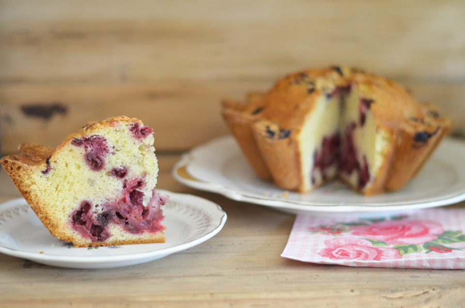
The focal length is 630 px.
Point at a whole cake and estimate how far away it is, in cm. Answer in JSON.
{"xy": [335, 130], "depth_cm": 65.4}
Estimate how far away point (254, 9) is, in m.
0.754
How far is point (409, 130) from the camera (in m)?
0.582
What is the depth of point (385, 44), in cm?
76.7
